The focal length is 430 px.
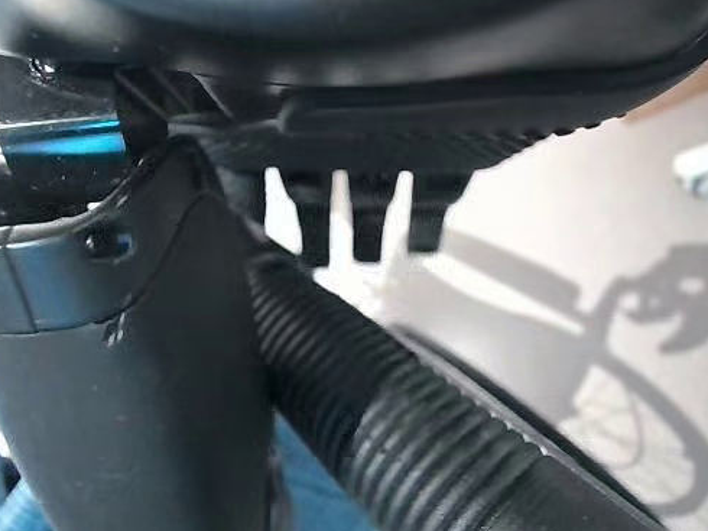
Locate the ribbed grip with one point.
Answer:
(432, 455)

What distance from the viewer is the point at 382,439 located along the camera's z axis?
0.252 feet

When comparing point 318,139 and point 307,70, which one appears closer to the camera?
point 307,70

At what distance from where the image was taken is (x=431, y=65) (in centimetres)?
5.7

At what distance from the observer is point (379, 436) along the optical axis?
77mm

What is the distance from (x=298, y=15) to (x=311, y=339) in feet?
0.189

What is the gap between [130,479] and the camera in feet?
0.192

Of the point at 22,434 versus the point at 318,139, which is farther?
the point at 318,139

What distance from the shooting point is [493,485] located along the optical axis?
71mm

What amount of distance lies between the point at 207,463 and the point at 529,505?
5.2 centimetres

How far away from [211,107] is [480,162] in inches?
1.88

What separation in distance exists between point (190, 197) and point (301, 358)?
0.040 meters

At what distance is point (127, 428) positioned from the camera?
56 millimetres

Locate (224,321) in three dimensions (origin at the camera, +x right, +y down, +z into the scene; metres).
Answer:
(-0.021, 0.009, 0.069)

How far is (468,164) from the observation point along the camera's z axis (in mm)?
85

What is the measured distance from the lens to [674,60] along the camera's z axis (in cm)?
6.3

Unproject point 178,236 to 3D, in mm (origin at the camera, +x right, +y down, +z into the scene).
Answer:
(-25, -4, 60)
